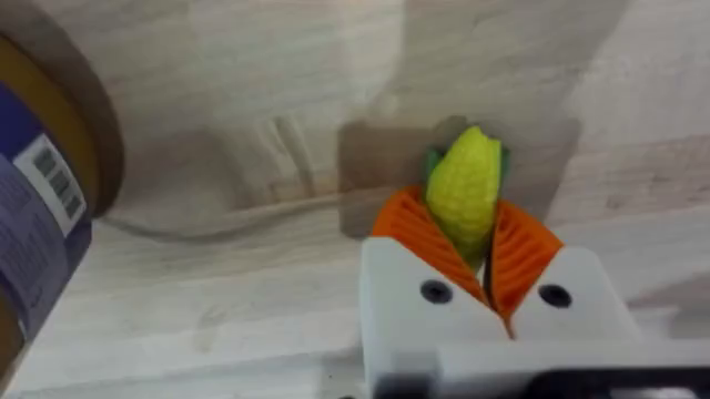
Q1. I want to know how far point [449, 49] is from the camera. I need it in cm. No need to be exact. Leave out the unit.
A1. 16

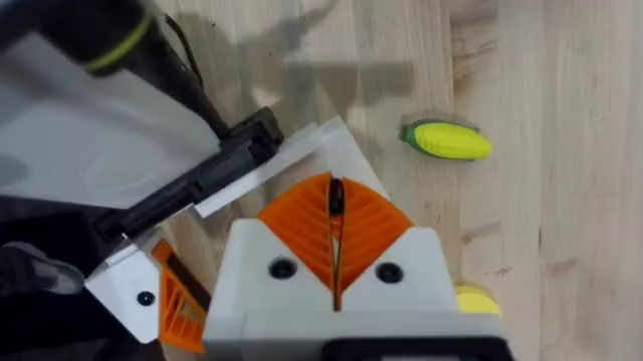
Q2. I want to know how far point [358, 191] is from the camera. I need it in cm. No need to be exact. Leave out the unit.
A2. 17

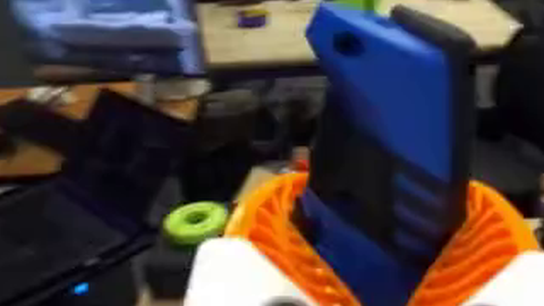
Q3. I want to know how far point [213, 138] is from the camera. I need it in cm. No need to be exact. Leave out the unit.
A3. 267

